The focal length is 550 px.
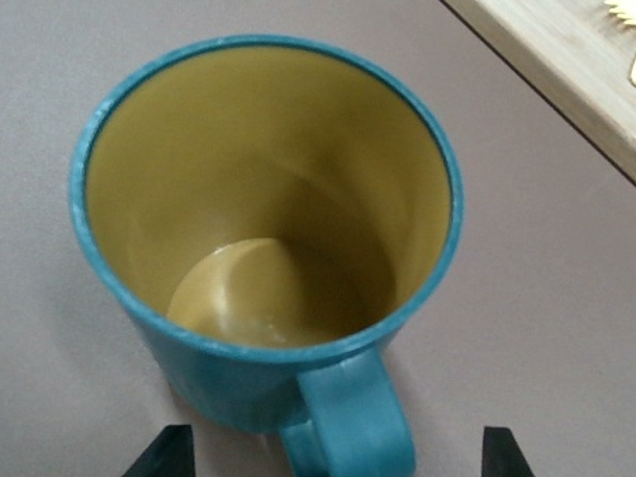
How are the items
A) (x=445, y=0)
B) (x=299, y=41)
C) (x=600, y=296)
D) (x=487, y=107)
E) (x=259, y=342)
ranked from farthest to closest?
(x=445, y=0), (x=487, y=107), (x=600, y=296), (x=259, y=342), (x=299, y=41)

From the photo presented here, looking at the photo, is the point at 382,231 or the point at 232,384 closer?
the point at 232,384

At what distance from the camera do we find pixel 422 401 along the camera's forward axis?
0.191 m

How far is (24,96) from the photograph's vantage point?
0.798ft

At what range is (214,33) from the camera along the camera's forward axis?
0.276 m

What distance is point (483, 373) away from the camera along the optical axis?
0.198 m

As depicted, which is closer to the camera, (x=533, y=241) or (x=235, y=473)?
(x=235, y=473)

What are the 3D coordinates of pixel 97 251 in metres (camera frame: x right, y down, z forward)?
(-0.043, 0.003, 0.112)

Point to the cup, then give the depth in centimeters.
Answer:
(270, 194), 18.9 centimeters

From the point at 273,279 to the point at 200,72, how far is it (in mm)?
91

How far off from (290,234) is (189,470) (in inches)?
3.62

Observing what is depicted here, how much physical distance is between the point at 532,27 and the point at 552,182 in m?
0.090

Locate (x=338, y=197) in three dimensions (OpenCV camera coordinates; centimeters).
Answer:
(0.7, -1.3, 18.1)

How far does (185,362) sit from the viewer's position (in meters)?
0.118

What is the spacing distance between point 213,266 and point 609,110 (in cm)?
20.2

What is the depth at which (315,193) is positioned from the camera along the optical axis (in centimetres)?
18.5

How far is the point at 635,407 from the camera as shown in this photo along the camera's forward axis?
7.72 inches

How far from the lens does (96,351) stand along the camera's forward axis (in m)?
0.191
